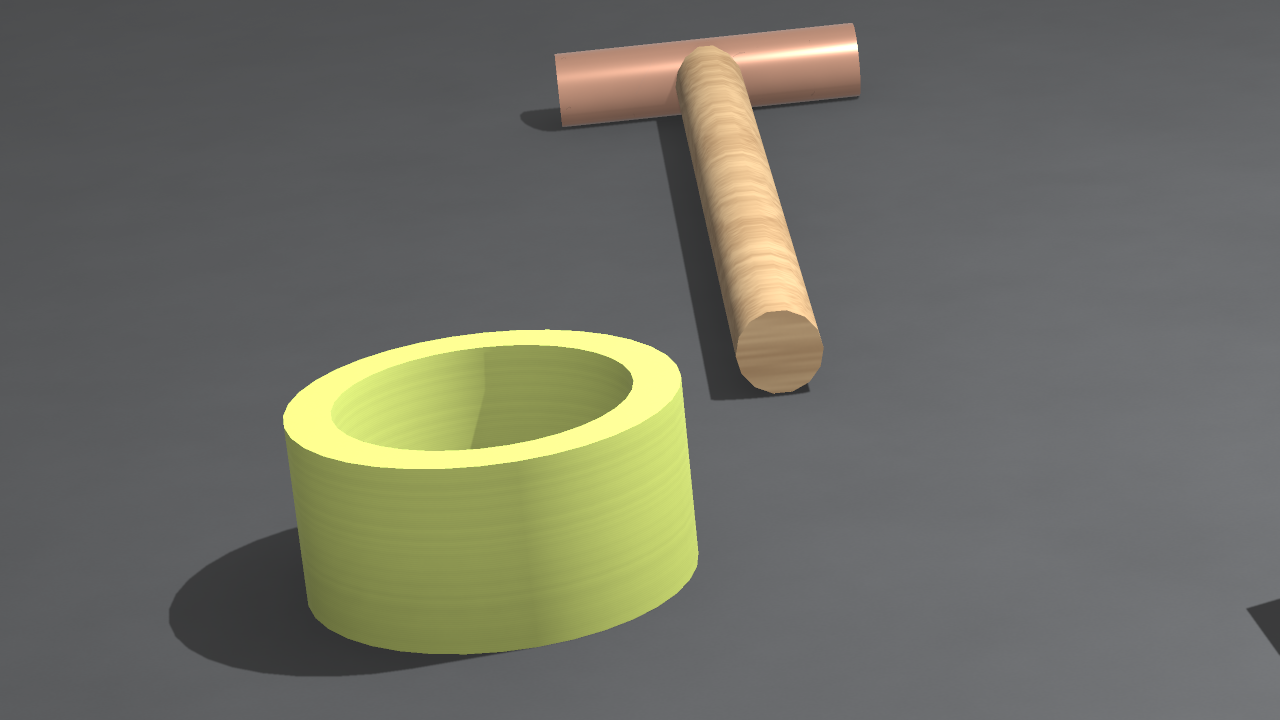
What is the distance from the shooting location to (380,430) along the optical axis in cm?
91.3

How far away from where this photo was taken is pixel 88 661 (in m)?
0.871

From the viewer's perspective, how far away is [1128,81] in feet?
4.221

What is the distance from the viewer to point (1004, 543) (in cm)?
88.6

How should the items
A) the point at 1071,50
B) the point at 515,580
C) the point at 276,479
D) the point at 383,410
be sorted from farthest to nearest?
the point at 1071,50 → the point at 276,479 → the point at 383,410 → the point at 515,580

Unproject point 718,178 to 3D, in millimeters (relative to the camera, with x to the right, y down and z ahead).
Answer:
(25, -58, 1134)

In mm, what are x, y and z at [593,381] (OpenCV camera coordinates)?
(-12, 6, 911)

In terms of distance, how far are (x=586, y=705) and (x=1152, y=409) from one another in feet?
0.728

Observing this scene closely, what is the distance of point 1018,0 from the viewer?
4.652ft

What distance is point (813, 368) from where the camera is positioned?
1.002 m

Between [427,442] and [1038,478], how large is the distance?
0.160 metres

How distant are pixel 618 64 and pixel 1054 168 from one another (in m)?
0.182

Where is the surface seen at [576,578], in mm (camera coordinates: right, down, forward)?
(-15, 53, 851)

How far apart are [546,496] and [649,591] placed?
42 millimetres

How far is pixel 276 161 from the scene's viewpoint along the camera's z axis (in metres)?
1.295

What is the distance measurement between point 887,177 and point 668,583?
35.7 centimetres

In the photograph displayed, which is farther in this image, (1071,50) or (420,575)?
(1071,50)

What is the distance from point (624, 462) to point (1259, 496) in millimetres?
168

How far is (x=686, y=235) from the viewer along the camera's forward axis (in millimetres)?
1159

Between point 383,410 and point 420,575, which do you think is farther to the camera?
point 383,410

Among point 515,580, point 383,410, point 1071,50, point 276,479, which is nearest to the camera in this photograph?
point 515,580

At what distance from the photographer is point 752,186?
1116 mm

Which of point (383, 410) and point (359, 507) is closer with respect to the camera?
point (359, 507)
